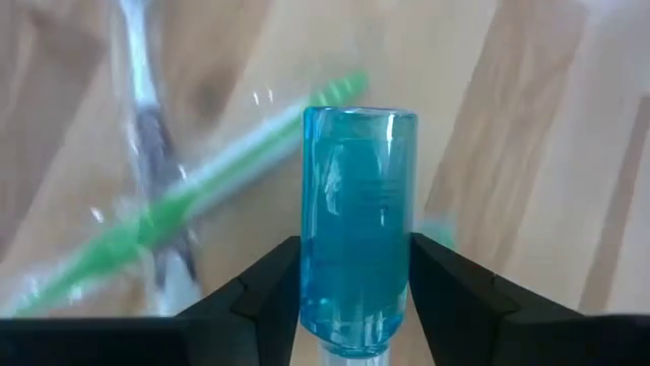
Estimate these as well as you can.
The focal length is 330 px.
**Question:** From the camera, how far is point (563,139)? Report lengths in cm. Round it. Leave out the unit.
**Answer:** 15

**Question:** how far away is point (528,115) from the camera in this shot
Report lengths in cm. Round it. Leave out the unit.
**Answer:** 15

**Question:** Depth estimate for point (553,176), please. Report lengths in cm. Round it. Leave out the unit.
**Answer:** 15

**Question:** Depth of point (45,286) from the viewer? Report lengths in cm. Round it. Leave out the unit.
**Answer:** 10

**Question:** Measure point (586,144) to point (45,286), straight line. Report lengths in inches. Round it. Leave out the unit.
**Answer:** 9

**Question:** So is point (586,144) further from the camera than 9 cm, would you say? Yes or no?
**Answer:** Yes.

